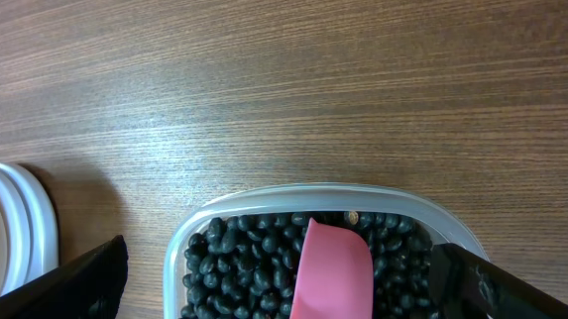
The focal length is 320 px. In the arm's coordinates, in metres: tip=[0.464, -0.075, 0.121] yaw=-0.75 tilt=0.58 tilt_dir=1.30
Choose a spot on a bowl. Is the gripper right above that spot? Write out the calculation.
Bowl: pixel (324, 196)
Where the gripper would land: (326, 218)
Offset right in the picture: about 0.003 m
Offset up in the picture: about 0.013 m
Picture right, in the arm's axes = (cos(yaw), sin(yaw)) = (cos(-0.75), sin(-0.75)) = (0.732, -0.682)
Picture up, in the arm's axes = (-sin(yaw), cos(yaw)) = (0.682, 0.732)
Move = offset right * picture right + offset up * picture up = 0.003 * (0.732, -0.682) + 0.013 * (0.682, 0.732) = (0.011, 0.007) m
Goal = tip + move = (0.464, -0.075) + (0.011, 0.007) = (0.475, -0.068) m
Distance to move = sqrt(0.011^2 + 0.007^2) = 0.013 m
Lined up (within 0.02 m)? 0.013 < 0.02, so yes
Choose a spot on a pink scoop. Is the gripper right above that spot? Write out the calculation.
Pink scoop: pixel (333, 284)
Where the gripper would land: (326, 218)
Offset right in the picture: about 0.008 m
Offset up in the picture: about -0.025 m
Picture right, in the arm's axes = (cos(yaw), sin(yaw)) = (cos(-0.75), sin(-0.75)) = (0.732, -0.682)
Picture up, in the arm's axes = (-sin(yaw), cos(yaw)) = (0.682, 0.732)
Move = offset right * picture right + offset up * picture up = 0.008 * (0.732, -0.682) + (-0.025) * (0.682, 0.732) = (-0.011, -0.024) m
Goal = tip + move = (0.464, -0.075) + (-0.011, -0.024) = (0.453, -0.099) m
Distance to move = sqrt((-0.011)^2 + (-0.024)^2) = 0.026 m
Lined up (within 0.02 m)? 0.026 >= 0.02, so no
